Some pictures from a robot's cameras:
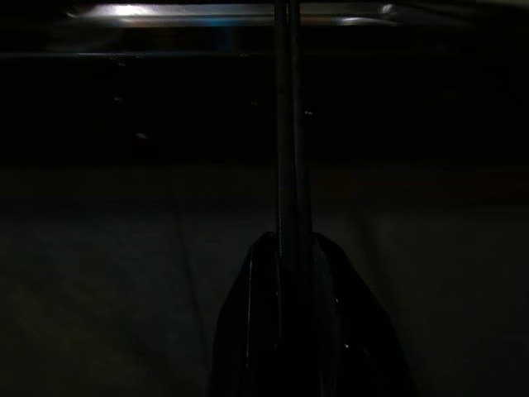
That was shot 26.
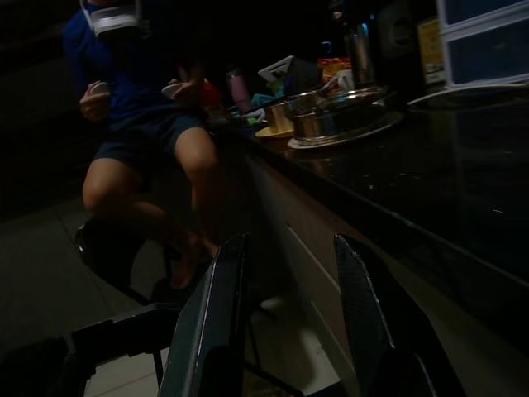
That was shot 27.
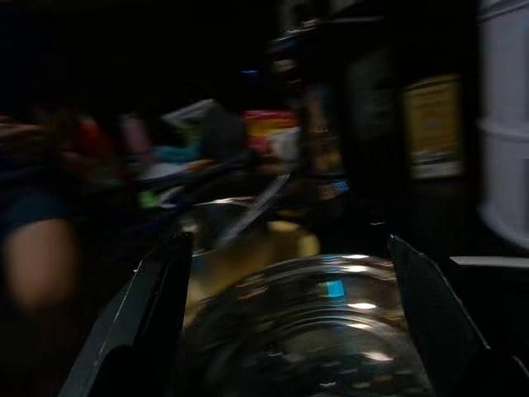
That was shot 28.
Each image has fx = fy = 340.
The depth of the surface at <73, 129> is 95.6 cm.
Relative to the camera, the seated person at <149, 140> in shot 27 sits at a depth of 115.5 cm.
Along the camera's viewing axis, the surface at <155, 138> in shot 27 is 114.6 cm out.
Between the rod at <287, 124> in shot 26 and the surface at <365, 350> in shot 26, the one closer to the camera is the surface at <365, 350> in shot 26.
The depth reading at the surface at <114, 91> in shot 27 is 120.0 cm.
